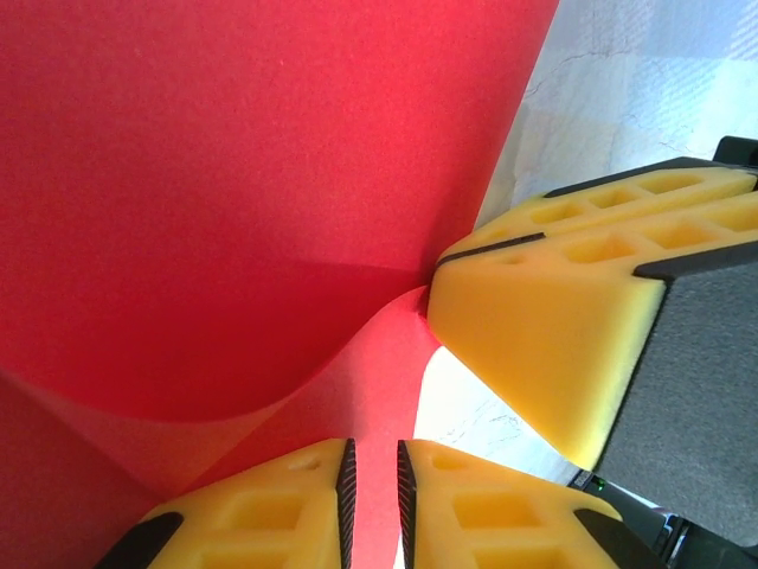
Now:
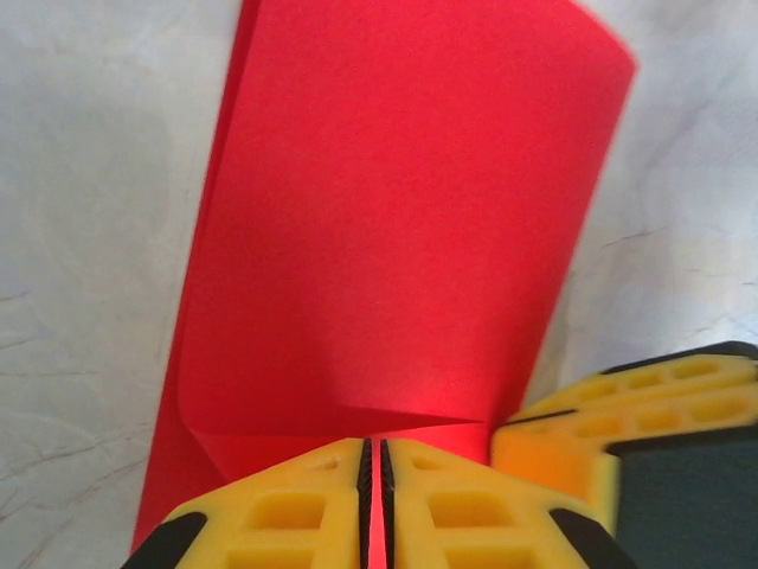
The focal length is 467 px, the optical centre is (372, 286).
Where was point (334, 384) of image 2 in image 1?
[201, 211]
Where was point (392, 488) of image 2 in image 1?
on the gripper
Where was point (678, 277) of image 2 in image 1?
[620, 122]
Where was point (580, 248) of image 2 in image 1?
[549, 51]
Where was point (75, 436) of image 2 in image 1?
out of view
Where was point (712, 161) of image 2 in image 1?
out of view
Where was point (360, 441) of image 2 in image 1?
on the gripper
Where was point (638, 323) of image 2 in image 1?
[579, 171]
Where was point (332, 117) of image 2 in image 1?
out of view
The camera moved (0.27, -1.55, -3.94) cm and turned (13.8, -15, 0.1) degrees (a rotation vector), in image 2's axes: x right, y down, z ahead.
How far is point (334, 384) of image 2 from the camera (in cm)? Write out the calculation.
In image 1: (201, 211)
Lens distortion: small
With the camera's turn undone = (201, 211) rotated by (-13.8, 15, -0.1) degrees = (332, 326)
Shift in y = 326 − 384 = -58 px
Pixels from centre = 326 − 286 = 40 px
Depth = (focal length × move down − pixels from centre × move ahead) / shift = (467 × (-1.55) − 40 × (-3.94)) / (-58) = (-723.85 − (-157.6)) / (-58) = -566.25 / (-58) = 9.8 cm
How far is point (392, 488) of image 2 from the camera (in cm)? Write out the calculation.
In image 1: it moves with the camera, so can't triangulate
Estimated depth ≈ 7.0 cm
